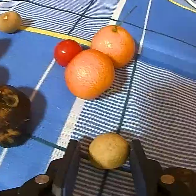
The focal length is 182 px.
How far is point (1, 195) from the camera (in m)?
0.067
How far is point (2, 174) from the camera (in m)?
0.107
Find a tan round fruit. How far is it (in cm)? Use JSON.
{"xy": [8, 22], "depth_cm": 16.5}
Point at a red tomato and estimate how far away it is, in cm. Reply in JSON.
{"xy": [66, 52], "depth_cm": 15.0}
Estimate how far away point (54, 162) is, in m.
0.094
